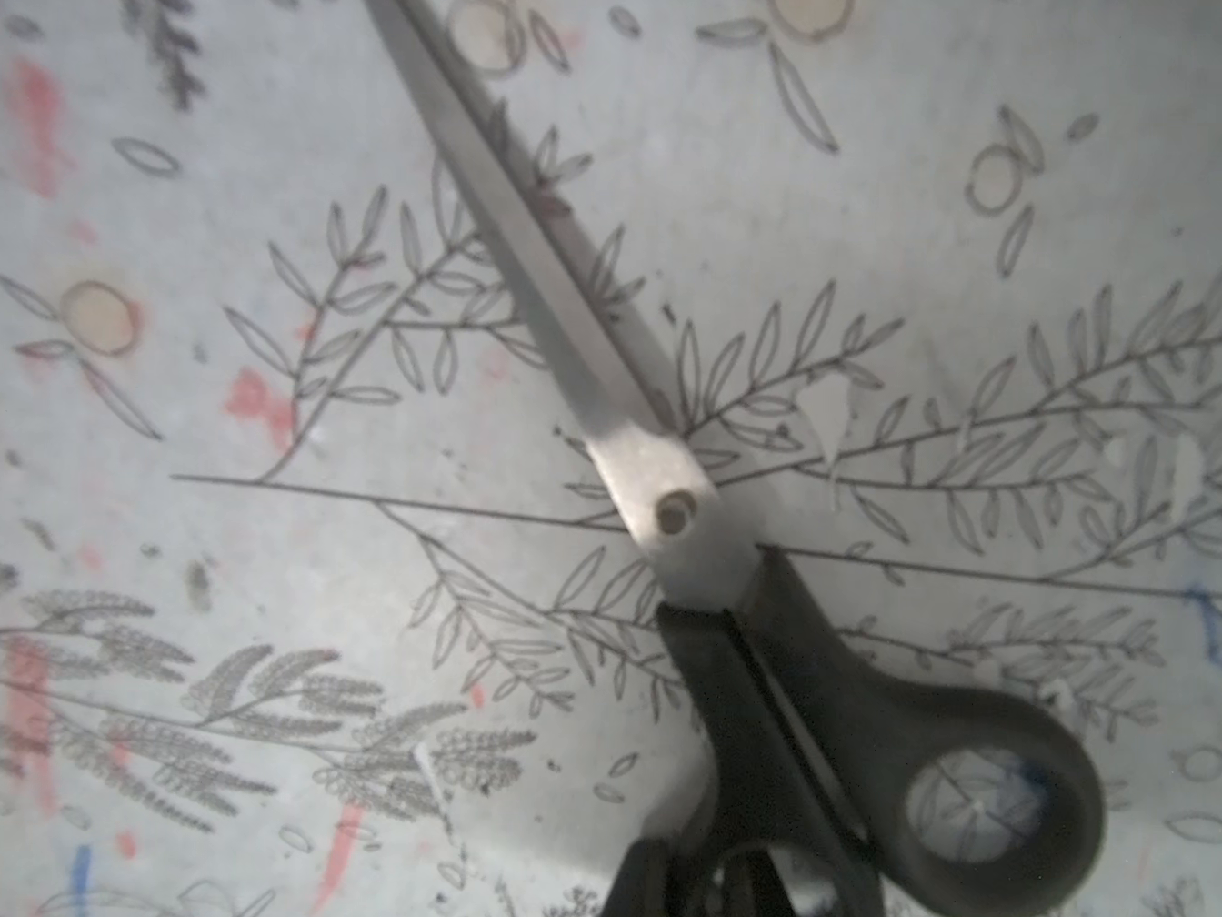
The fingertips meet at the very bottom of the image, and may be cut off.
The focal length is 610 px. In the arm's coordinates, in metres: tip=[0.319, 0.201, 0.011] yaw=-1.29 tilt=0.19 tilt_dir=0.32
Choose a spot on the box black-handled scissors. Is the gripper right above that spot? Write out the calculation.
Box black-handled scissors: pixel (772, 657)
Going straight down, the gripper lands at: (697, 871)
Error right in the picture ≈ 0.010 m
Error up in the picture ≈ 0.038 m
Picture right, in the arm's axes = (cos(yaw), sin(yaw)) = (cos(-1.29), sin(-1.29)) = (0.277, -0.961)
Picture up, in the arm's axes = (-sin(yaw), cos(yaw)) = (0.961, 0.277)
Move = error right × picture right + error up × picture up = 0.010 × (0.277, -0.961) + 0.038 × (0.961, 0.277) = (0.039, 0.001) m
Goal = tip + move = (0.319, 0.201) + (0.039, 0.001) = (0.358, 0.202) m
Distance to move = √(0.039² + 0.001²) = 0.039 m
Lined up (within 0.02 m)? 0.039 ≥ 0.02, so no
